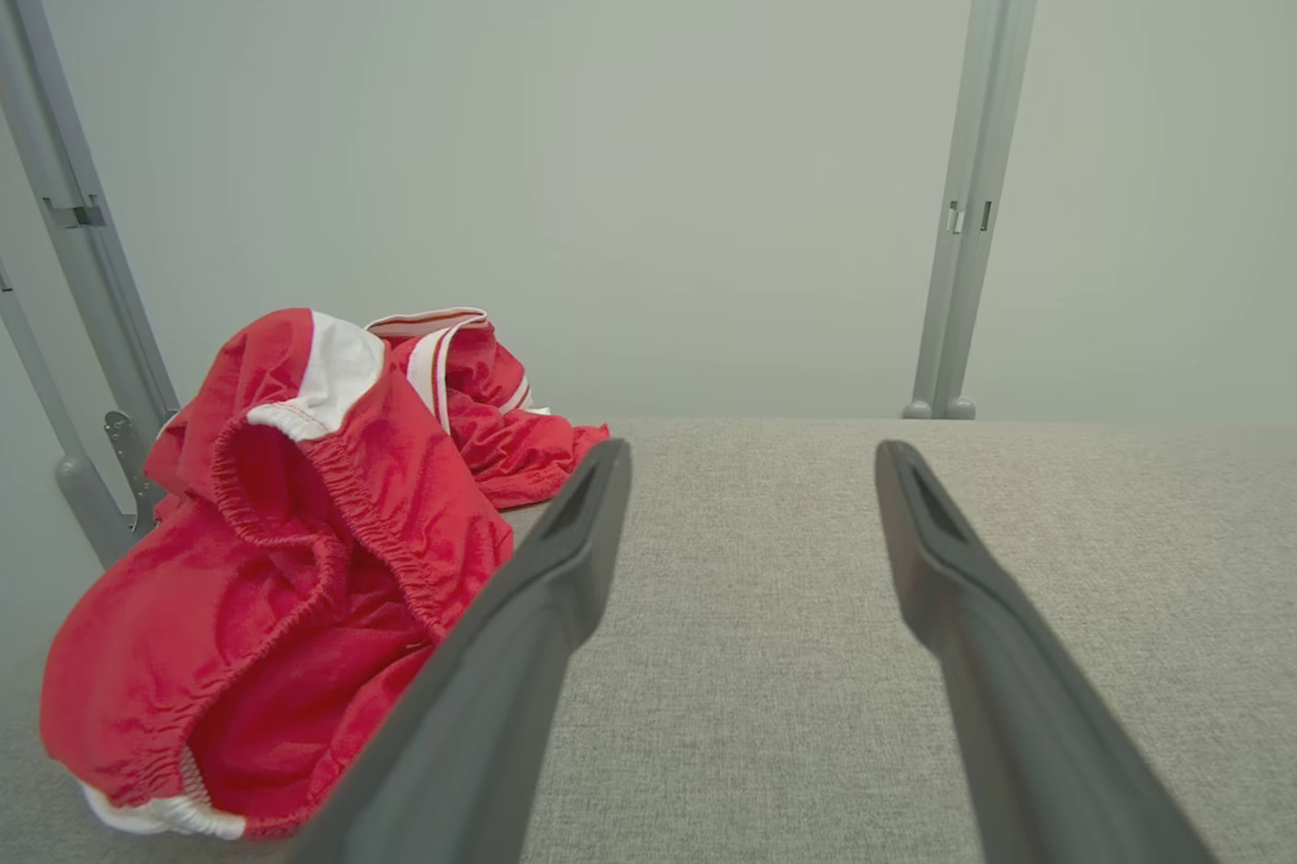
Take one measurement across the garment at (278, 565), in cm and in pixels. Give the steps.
Actual size ≈ 28.1 cm
Opposite edges: (92, 806), (477, 310)
Size in pixels = √((477 − 92)² + (806 − 310)²) = 628 px
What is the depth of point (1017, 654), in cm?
7.0
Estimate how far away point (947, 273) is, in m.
0.732
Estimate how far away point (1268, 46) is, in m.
0.646
